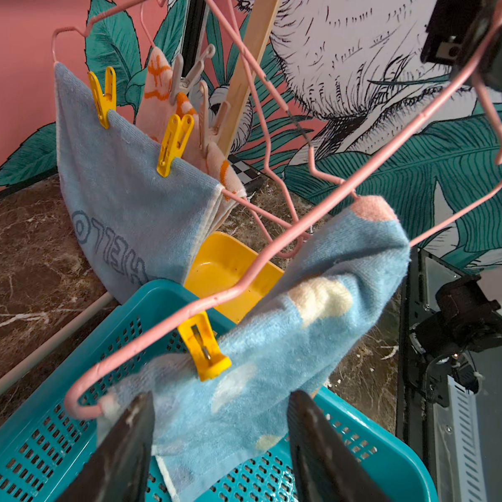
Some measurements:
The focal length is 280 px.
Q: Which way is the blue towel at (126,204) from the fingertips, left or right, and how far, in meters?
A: 0.106 meters left
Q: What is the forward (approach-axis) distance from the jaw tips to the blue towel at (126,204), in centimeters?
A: 25.5 centimeters
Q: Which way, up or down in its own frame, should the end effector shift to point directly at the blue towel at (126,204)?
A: down
